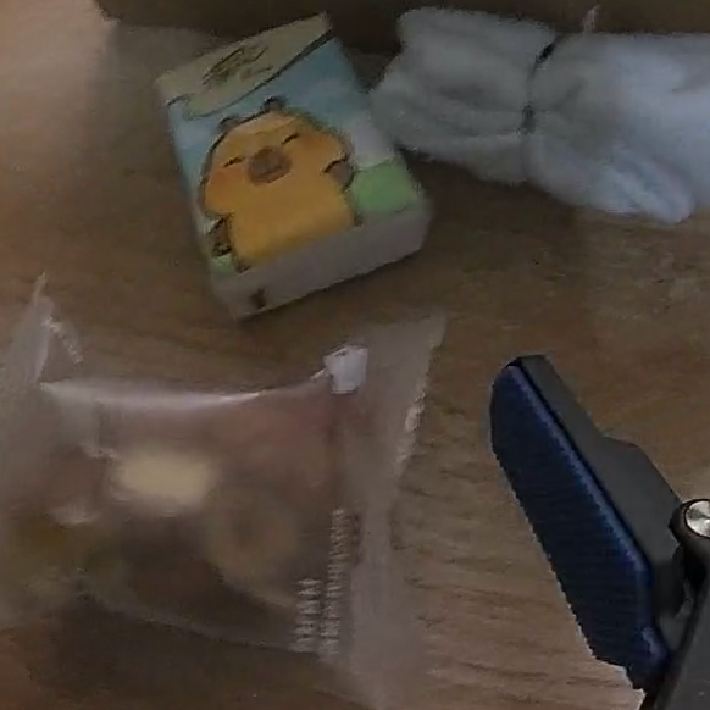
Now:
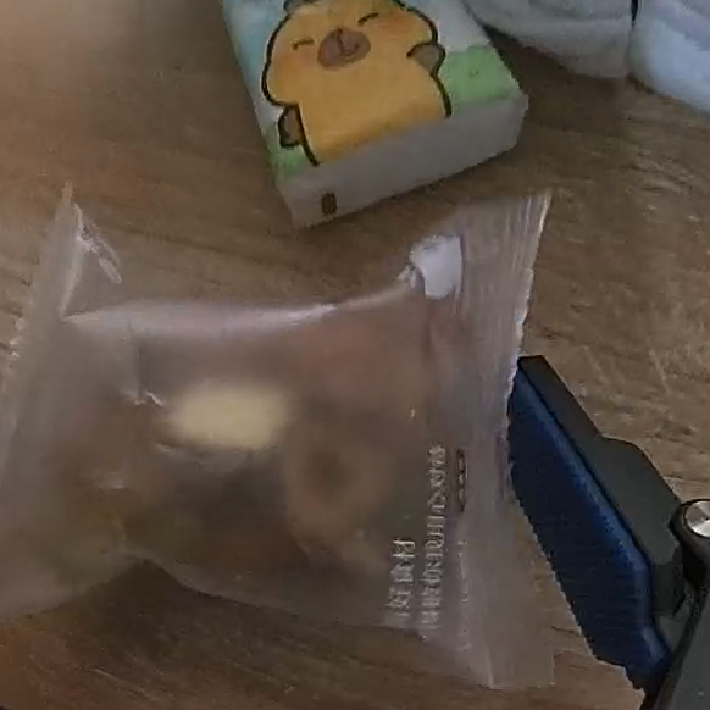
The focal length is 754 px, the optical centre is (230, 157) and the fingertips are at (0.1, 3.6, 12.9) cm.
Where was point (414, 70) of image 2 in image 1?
[328, 185]
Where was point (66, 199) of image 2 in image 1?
[38, 286]
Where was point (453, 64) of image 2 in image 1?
[363, 180]
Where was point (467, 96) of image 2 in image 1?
[375, 209]
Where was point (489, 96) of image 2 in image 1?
[396, 208]
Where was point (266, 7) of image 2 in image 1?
[204, 127]
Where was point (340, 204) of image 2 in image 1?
[269, 299]
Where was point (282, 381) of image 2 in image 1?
[212, 451]
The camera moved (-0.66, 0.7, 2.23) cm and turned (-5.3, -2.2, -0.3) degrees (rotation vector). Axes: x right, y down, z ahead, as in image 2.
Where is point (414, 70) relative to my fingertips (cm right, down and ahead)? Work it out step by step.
Same point in image 1: (328, 185)
Lens distortion: small
Without the rotation = (328, 185) rotated by (5.3, 2.2, 0.3) degrees = (358, 116)
Shift in x = 358 - 414 = -56 px
Pixels from centre = 358 - 230 = 128 px
Depth = (focal length * move right - pixels from centre * move ahead) / shift = (754 * (-0.66) - 128 * 2.23) / (-56) = (-497.64 - 285.44) / (-56) = -783.08 / (-56) = 14.0 cm
Right of the camera = (x - centre x) * depth / focal length = (414 - 230) * 14.0 / 754 = 3.4 cm
Down from the camera = (y - centre y) * depth / focal length = (70 - 157) * 14.0 / 754 = -1.6 cm
From the fingertips = (right, down, depth) - fingertips = (3.4, -1.6, 14.0) - (0.1, 3.6, 12.9) = (3.3, -5.2, 1.1) cm
Would the fingertips close on that exact spot? no
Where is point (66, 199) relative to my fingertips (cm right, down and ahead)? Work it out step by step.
Same point in image 1: (38, 286)
Lens distortion: too large to triangulate
Estimated depth: about 17.0 cm
Right of the camera = (x - centre x) * depth / focal length = (66 - 230) * 17.0 / 754 = -3.7 cm
Down from the camera = (y - centre y) * depth / focal length = (199 - 157) * 17.0 / 754 = 0.9 cm
From the fingertips = (right, down, depth) - fingertips = (-3.7, 0.9, 17.0) - (0.1, 3.6, 12.9) = (-3.8, -2.7, 4.1) cm
Would the fingertips close on that exact spot? no
